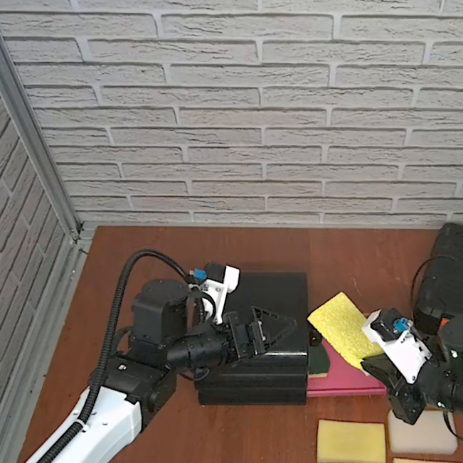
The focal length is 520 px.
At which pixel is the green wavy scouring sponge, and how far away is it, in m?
(318, 367), 0.961 m
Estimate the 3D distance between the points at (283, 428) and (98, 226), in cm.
67.3
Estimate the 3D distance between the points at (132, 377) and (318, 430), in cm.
41.9
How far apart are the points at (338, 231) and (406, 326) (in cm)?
67.4
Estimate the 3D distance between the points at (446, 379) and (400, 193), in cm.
68.2
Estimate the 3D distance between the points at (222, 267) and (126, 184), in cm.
56.4
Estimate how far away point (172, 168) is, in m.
1.157
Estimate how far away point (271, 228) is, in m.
1.250
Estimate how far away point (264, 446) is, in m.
0.901
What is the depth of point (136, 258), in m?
0.647
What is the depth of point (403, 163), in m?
1.145
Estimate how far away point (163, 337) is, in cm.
61.1
